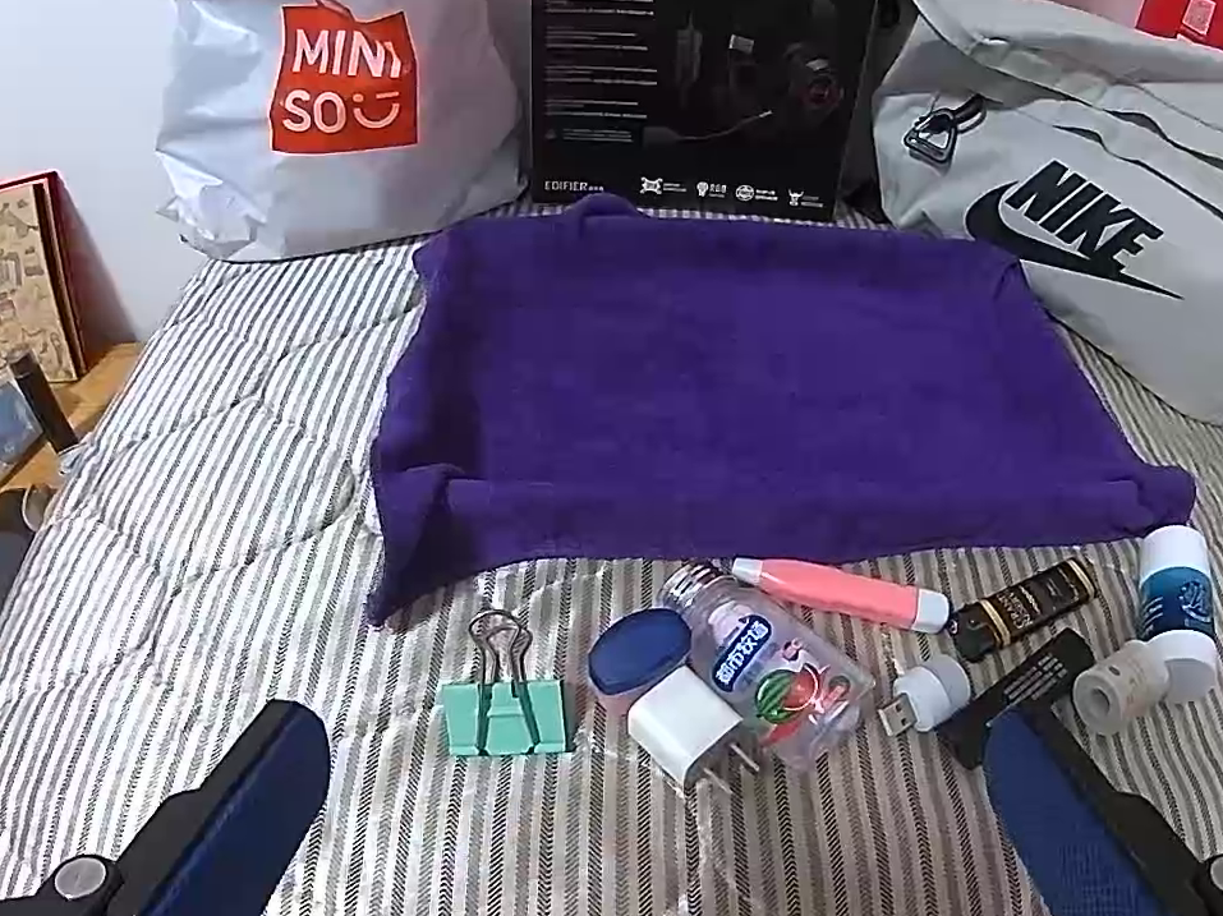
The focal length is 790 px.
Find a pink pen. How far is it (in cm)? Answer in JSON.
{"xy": [837, 594], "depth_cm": 29.9}
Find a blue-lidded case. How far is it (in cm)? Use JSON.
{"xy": [637, 649], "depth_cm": 25.3}
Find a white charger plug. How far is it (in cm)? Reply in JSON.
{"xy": [683, 726], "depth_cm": 24.4}
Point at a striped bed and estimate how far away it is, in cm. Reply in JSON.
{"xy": [288, 491], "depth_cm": 33.0}
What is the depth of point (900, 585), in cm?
31.5
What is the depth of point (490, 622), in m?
0.294
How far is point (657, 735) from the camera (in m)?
0.245
